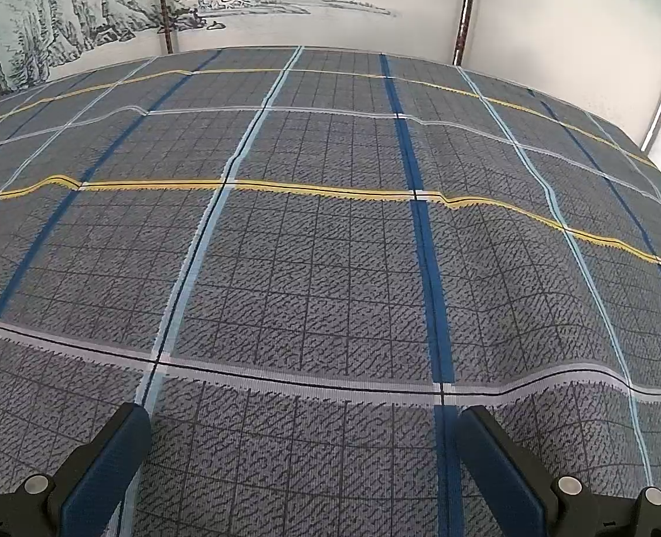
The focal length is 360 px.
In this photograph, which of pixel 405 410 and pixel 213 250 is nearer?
pixel 405 410

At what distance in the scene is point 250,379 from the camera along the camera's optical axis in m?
0.12

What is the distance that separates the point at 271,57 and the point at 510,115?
0.27 m

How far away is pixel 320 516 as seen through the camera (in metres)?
0.09

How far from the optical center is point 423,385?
0.394ft

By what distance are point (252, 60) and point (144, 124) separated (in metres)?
0.18

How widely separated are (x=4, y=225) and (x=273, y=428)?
22.2 centimetres

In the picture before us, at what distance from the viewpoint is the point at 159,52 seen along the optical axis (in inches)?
20.18

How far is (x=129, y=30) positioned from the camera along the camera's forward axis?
46.6 centimetres

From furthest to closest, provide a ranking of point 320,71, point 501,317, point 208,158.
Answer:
point 320,71
point 208,158
point 501,317

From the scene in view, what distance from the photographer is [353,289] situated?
147mm

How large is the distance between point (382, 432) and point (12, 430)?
0.14 meters

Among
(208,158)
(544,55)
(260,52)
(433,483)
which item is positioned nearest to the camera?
(433,483)

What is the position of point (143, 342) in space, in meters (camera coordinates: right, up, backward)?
(-0.072, -0.028, -0.123)

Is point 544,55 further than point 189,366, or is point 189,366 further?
point 544,55

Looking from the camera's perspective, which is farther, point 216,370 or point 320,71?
point 320,71

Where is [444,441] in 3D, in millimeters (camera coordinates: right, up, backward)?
(39, -56, -106)

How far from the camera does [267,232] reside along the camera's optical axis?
166 millimetres

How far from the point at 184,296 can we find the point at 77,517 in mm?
99

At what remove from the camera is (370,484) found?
0.315 ft

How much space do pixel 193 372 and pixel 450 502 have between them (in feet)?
0.32

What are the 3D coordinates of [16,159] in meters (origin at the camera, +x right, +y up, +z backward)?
(-0.283, 0.111, -0.227)

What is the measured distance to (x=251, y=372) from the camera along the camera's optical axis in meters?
0.12
